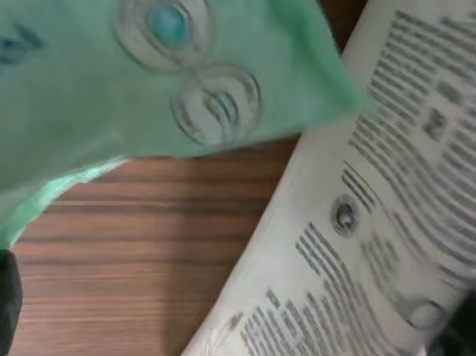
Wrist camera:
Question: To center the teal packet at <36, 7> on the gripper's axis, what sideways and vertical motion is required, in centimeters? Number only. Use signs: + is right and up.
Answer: [-3.2, 5.4]

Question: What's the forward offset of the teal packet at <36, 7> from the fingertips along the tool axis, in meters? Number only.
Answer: 0.011

